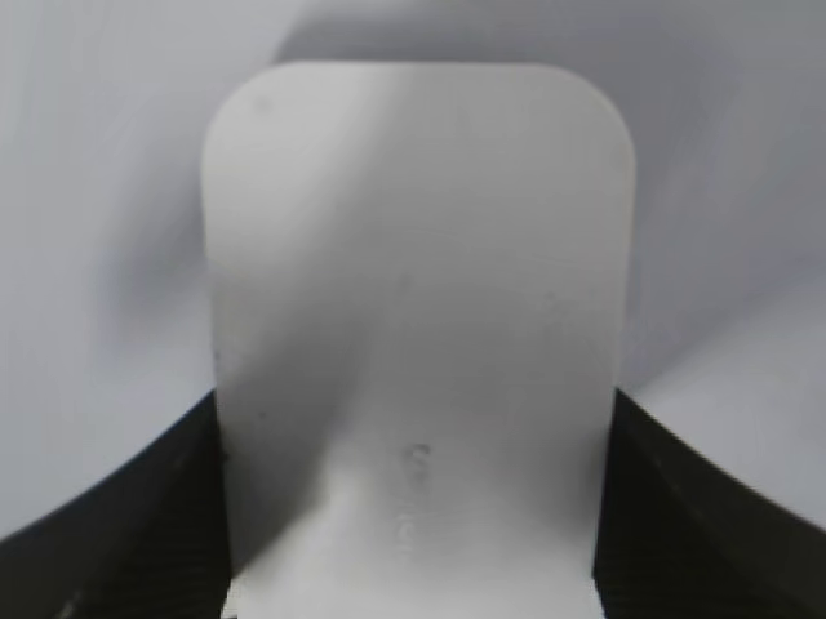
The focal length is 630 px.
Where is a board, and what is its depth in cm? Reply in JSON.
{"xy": [417, 225], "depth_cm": 9.2}
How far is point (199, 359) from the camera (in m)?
0.148
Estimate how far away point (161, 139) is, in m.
0.133
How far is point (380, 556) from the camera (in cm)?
10.5
